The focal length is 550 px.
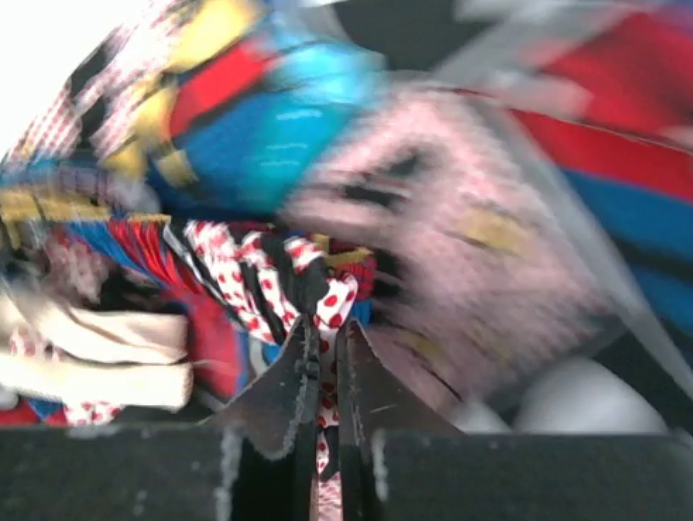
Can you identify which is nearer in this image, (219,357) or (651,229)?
(651,229)

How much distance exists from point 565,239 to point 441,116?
0.05 meters

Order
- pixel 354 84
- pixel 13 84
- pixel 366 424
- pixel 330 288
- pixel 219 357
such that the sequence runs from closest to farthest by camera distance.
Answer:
pixel 366 424
pixel 330 288
pixel 354 84
pixel 219 357
pixel 13 84

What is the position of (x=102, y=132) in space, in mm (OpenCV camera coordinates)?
(-96, -50, 214)

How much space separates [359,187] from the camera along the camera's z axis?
165 mm

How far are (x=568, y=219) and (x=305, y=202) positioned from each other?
7.6 centimetres

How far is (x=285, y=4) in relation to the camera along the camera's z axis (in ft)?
0.52

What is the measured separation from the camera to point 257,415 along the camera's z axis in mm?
82

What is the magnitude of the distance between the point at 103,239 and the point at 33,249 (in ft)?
0.13

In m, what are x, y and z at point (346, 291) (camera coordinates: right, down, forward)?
(0.000, 0.008, 0.136)

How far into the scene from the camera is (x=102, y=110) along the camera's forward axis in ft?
0.69

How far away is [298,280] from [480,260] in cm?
5.2

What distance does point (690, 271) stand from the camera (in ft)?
0.46

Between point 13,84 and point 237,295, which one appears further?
point 13,84

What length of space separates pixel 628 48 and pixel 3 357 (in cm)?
21.0

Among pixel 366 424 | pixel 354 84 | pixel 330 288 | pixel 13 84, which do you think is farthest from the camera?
pixel 13 84

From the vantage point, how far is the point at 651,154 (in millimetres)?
134

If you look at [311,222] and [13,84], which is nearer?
[311,222]

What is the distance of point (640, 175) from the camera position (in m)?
0.14

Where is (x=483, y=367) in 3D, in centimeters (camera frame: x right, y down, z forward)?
(3.9, 3.1, 15.9)

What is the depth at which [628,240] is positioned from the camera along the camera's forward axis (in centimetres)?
14.2

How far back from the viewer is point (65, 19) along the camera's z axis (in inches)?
8.46

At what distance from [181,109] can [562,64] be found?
0.393 ft
